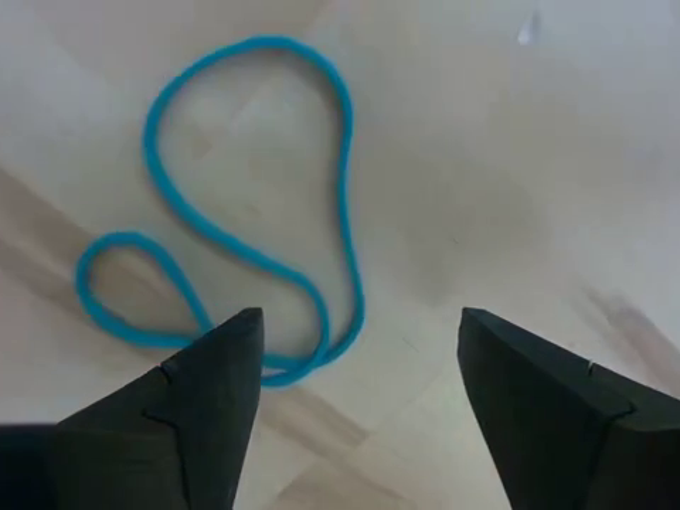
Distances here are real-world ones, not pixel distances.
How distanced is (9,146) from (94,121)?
20mm

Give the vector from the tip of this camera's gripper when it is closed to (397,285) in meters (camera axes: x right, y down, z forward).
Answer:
(0.007, -0.011, 0.006)

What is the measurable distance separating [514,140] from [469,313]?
0.040 m

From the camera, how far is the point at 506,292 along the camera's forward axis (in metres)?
0.118

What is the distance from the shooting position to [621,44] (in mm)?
97

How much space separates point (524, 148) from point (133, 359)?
4.30 inches

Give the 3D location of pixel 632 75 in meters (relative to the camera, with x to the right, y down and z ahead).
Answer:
(0.063, -0.039, 0.100)

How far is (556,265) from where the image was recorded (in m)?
0.116

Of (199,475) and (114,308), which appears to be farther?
(114,308)

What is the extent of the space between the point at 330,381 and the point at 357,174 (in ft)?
0.187

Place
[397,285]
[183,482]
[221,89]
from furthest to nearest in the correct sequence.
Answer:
[397,285], [221,89], [183,482]

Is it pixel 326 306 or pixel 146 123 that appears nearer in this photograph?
pixel 146 123

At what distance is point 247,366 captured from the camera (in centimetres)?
8.7

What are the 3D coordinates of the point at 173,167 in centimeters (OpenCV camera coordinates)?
(-3.7, -1.9, 10.0)

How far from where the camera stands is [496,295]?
0.389 feet

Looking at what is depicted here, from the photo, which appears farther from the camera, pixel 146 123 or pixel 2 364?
pixel 2 364

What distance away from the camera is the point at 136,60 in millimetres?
92

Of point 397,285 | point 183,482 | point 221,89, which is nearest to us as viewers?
point 183,482

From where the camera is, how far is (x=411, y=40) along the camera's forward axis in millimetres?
94

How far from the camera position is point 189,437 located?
0.198 feet

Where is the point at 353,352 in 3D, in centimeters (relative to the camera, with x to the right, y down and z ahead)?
(0.3, 2.6, 12.2)

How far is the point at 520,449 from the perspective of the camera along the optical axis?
8.2cm

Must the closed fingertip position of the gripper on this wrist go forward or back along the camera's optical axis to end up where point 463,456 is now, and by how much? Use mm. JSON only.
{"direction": "forward", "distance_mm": 30}

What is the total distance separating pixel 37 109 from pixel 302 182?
0.058m

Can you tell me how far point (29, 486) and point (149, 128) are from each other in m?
0.079

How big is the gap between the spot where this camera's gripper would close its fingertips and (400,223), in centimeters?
2.7

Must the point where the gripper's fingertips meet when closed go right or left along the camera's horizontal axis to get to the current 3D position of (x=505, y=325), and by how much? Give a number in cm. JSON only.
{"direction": "right", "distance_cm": 2.7}
